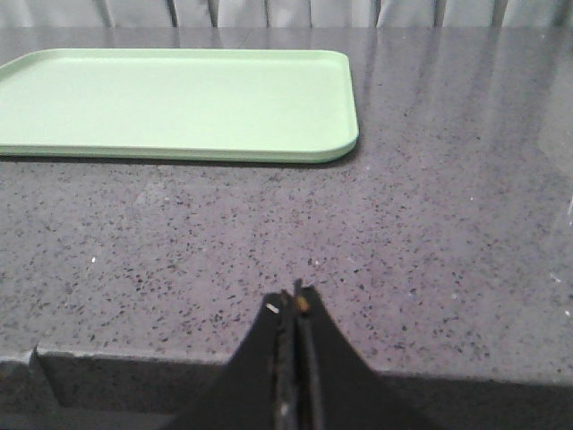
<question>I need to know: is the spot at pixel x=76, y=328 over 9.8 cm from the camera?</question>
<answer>yes</answer>
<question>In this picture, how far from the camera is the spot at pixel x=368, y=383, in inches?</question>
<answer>2.8 in</answer>
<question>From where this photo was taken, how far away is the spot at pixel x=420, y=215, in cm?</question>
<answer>25.6 cm</answer>
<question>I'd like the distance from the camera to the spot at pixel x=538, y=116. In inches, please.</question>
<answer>14.7 in</answer>
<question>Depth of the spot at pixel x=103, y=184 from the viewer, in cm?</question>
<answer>29.2 cm</answer>
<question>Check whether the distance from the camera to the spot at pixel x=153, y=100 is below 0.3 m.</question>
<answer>no</answer>
